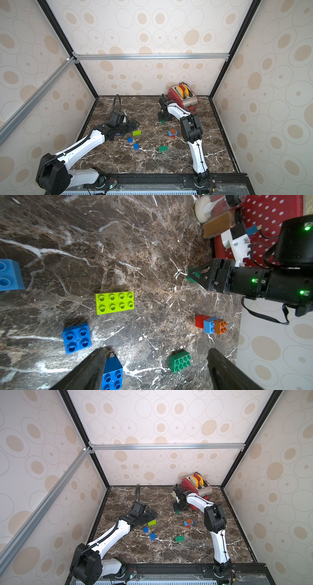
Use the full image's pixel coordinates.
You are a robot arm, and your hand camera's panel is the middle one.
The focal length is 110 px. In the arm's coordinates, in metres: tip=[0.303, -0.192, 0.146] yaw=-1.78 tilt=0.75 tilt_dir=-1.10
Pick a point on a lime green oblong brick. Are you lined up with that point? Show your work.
Lime green oblong brick: pixel (114, 302)
Spot straight below the gripper: (111, 319)
Offset right in the image ≈ -0.001 m
Offset up in the image ≈ 0.032 m
Image right, in the arm's axes = (cos(yaw), sin(yaw)) = (cos(-1.78), sin(-1.78)) = (-0.208, -0.978)
Image up, in the arm's axes = (-sin(yaw), cos(yaw)) = (0.978, -0.208)
Move = offset right · image right + offset up · image up = -0.001 · (-0.208, -0.978) + 0.032 · (0.978, -0.208) = (0.032, -0.006) m
Goal = tip + move = (0.303, -0.192) + (0.032, -0.006) = (0.335, -0.198) m
Distance to move = √(0.032² + (-0.006)²) = 0.033 m
Lined up (within 0.02 m)? 0.033 ≥ 0.02, so no
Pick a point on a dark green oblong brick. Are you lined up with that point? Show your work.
Dark green oblong brick: pixel (179, 361)
Spot straight below the gripper: (111, 319)
Offset right in the image ≈ 0.168 m
Offset up in the image ≈ -0.129 m
Image right, in the arm's axes = (cos(yaw), sin(yaw)) = (cos(-1.78), sin(-1.78)) = (-0.208, -0.978)
Image up, in the arm's axes = (-sin(yaw), cos(yaw)) = (0.978, -0.208)
Move = offset right · image right + offset up · image up = 0.168 · (-0.208, -0.978) + (-0.129) · (0.978, -0.208) = (-0.161, -0.137) m
Goal = tip + move = (0.303, -0.192) + (-0.161, -0.137) = (0.142, -0.329) m
Distance to move = √((-0.161)² + (-0.137)²) = 0.211 m
Lined up (within 0.02 m)? 0.211 ≥ 0.02, so no
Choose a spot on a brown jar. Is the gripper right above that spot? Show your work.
Brown jar: pixel (218, 225)
Spot straight below the gripper: (111, 319)
Offset right in the image ≈ 0.285 m
Offset up in the image ≈ 0.226 m
Image right, in the arm's axes = (cos(yaw), sin(yaw)) = (cos(-1.78), sin(-1.78)) = (-0.208, -0.978)
Image up, in the arm's axes = (-sin(yaw), cos(yaw)) = (0.978, -0.208)
Move = offset right · image right + offset up · image up = 0.285 · (-0.208, -0.978) + 0.226 · (0.978, -0.208) = (0.162, -0.326) m
Goal = tip + move = (0.303, -0.192) + (0.162, -0.326) = (0.465, -0.518) m
Distance to move = √(0.162² + (-0.326)²) = 0.364 m
Lined up (within 0.02 m)? 0.364 ≥ 0.02, so no
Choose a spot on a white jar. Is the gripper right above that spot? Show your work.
White jar: pixel (203, 210)
Spot straight below the gripper: (111, 319)
Offset right in the image ≈ 0.253 m
Offset up in the image ≈ 0.271 m
Image right, in the arm's axes = (cos(yaw), sin(yaw)) = (cos(-1.78), sin(-1.78)) = (-0.208, -0.978)
Image up, in the arm's axes = (-sin(yaw), cos(yaw)) = (0.978, -0.208)
Move = offset right · image right + offset up · image up = 0.253 · (-0.208, -0.978) + 0.271 · (0.978, -0.208) = (0.212, -0.304) m
Goal = tip + move = (0.303, -0.192) + (0.212, -0.304) = (0.515, -0.496) m
Distance to move = √(0.212² + (-0.304)²) = 0.371 m
Lined up (within 0.02 m)? 0.371 ≥ 0.02, so no
